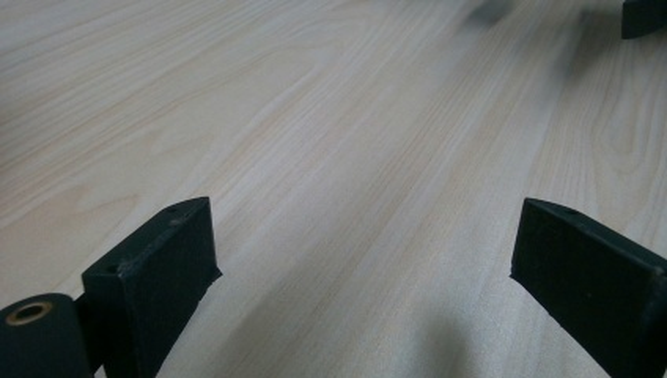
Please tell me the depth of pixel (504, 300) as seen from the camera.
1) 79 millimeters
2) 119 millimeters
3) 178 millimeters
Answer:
2) 119 millimeters
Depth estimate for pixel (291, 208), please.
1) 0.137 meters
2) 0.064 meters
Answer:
1) 0.137 meters
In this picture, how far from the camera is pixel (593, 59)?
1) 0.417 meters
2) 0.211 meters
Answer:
2) 0.211 meters
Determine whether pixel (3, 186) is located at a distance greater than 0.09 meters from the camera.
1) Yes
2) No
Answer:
1) Yes
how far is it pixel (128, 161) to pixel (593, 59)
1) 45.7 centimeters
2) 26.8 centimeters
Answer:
2) 26.8 centimeters
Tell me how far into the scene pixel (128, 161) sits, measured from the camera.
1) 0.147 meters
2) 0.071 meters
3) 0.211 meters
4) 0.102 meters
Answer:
1) 0.147 meters
